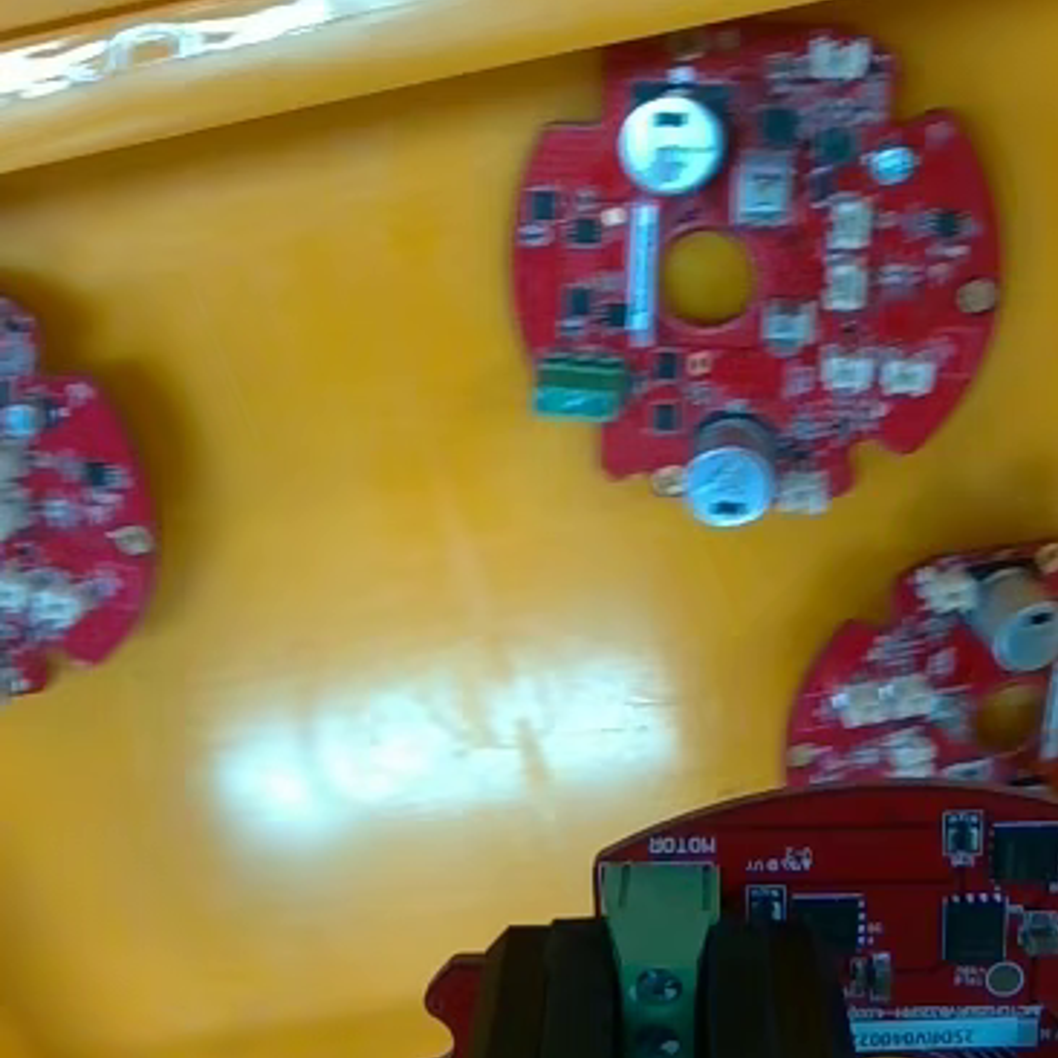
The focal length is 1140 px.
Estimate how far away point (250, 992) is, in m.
0.293
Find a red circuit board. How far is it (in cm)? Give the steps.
Location: (912, 299)
Endpoints: (513, 253), (998, 278)
Span in pixels = √((998 - 513)² + (278 - 253)²) = 486 px
Actual span ≈ 9.0 cm
Distance = focal length × actual span / span in pixels = 1140 × 9.0 / 486 = 21.1 cm
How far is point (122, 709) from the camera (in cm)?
25.4
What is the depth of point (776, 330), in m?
0.214
